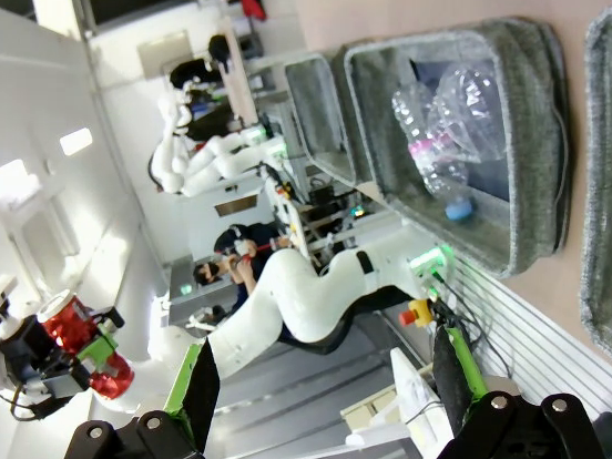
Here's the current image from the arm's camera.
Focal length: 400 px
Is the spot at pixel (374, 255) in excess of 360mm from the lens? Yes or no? yes
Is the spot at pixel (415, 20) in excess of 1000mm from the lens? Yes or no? no
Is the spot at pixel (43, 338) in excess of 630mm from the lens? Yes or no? no
